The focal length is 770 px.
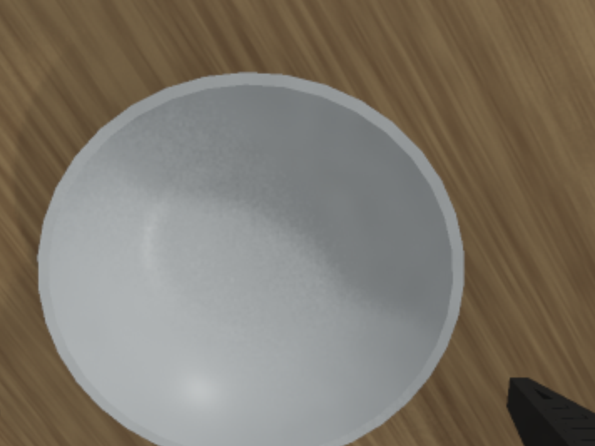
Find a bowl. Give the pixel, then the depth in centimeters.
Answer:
[251, 268], 23.2 centimeters

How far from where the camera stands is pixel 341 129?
20.6 centimetres

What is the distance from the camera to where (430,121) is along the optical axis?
0.224 metres

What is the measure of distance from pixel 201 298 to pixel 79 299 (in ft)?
0.125

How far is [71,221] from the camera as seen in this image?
204mm

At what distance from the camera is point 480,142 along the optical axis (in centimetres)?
22.7

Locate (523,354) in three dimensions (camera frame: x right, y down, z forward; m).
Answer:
(0.072, 0.042, 0.251)

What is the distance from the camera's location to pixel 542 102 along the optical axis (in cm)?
22.4

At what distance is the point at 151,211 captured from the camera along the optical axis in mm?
223

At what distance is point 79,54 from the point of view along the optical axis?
21.2 cm

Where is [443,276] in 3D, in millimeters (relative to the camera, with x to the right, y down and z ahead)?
(40, 15, 212)

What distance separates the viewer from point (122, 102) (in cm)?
21.7
